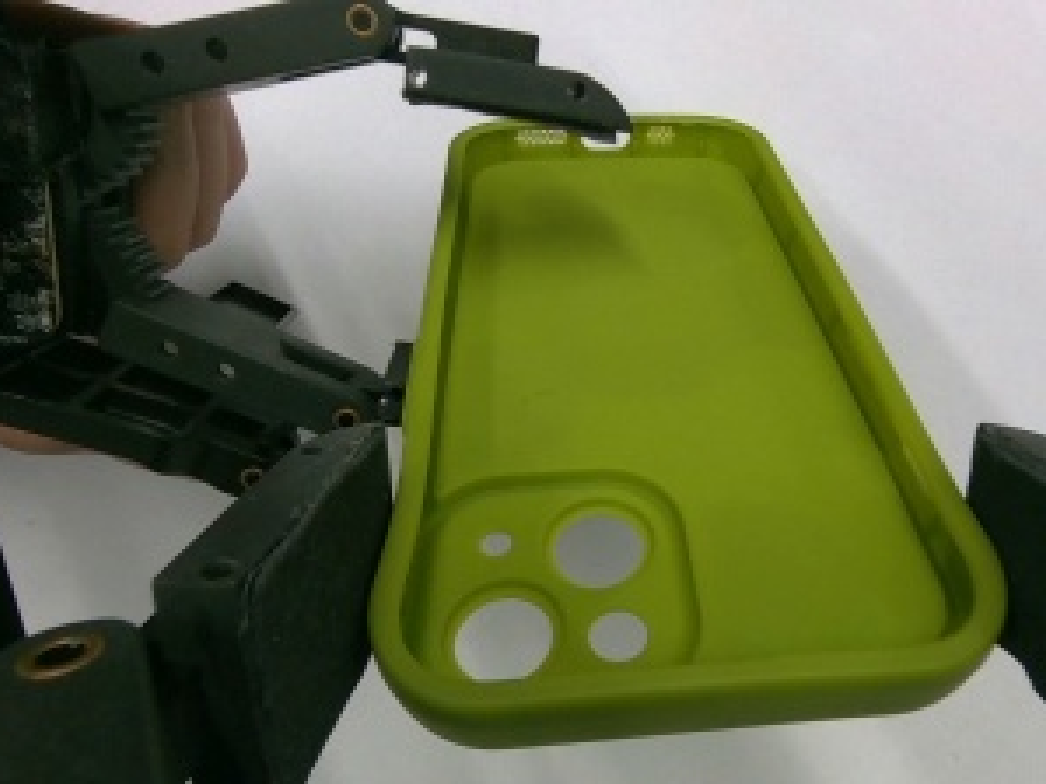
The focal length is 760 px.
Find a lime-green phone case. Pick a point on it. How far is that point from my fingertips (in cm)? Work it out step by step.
Where the fingertips would meet: at (670, 463), depth ~ 11.2 cm
Lime-green phone case: at (680, 512), depth ~ 9.6 cm
Forward = object depth - fingertip depth = 9.6 - 11.2 = -1.6 cm
Right of the fingertips ~ 0.0 cm
Down from the fingertips ~ 0.5 cm
Straight-line distance = sqrt(forward**2 + right**2 + down**2) = sqrt((-1.6)**2 + 0.0**2 + 0.5**2) = 1.7 cm
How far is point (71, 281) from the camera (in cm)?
13.7
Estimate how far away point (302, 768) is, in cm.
6.9
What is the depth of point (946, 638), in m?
0.081
